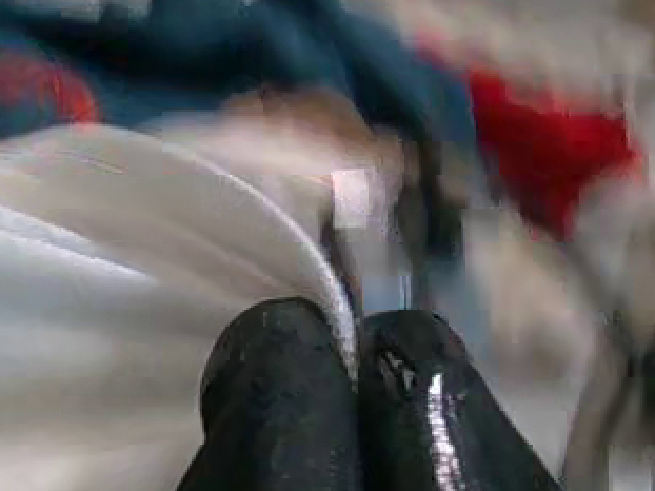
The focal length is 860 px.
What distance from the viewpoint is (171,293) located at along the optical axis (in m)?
0.105

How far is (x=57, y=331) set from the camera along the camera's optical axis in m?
0.105

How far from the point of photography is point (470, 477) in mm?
64

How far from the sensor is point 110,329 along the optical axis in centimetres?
10.5

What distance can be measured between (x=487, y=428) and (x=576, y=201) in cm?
43.3

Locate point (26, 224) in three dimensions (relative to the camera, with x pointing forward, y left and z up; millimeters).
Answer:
(106, 38, 3)

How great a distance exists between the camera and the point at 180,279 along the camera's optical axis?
105 mm

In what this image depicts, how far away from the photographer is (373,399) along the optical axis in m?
0.077

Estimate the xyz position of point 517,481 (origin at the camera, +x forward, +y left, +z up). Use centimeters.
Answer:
(6.5, -1.4, -1.8)

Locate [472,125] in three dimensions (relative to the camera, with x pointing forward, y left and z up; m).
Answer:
(0.499, -0.082, 0.068)

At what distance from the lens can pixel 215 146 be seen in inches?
15.72

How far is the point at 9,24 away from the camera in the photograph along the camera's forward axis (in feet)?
1.829

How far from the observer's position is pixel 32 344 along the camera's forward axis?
4.10 inches
